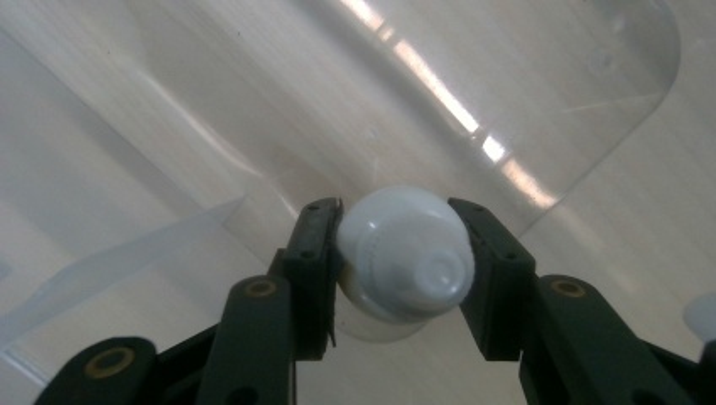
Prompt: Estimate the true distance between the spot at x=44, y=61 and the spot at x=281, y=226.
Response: ~11.4 cm.

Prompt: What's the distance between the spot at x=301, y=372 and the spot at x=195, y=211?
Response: ~8.7 cm.

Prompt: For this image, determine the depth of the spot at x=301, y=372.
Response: ~16.9 cm.

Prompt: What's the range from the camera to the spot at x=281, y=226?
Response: ~15.6 cm.

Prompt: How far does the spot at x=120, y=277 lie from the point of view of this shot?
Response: ~16.2 cm.

